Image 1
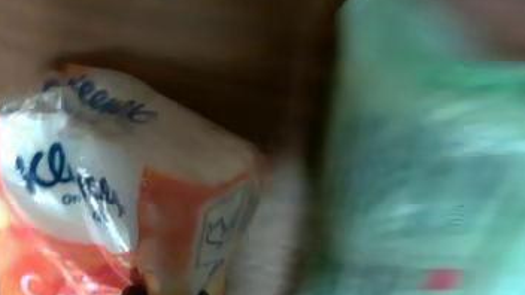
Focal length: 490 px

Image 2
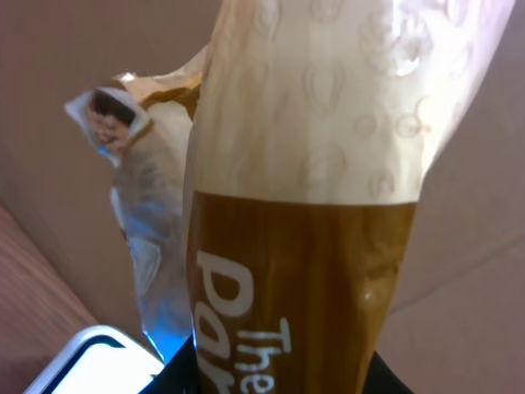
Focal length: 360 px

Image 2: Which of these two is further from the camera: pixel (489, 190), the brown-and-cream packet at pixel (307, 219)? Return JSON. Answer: {"value": "pixel (489, 190)"}
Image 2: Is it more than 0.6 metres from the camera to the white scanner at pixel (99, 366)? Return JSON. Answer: {"value": false}
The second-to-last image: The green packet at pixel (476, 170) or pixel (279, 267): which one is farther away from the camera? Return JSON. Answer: {"value": "pixel (279, 267)"}
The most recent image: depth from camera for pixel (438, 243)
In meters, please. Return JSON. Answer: {"value_m": 0.242}
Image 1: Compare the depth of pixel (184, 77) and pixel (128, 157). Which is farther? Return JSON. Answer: {"value": "pixel (184, 77)"}
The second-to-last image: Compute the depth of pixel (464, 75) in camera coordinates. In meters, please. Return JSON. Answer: {"value_m": 0.077}
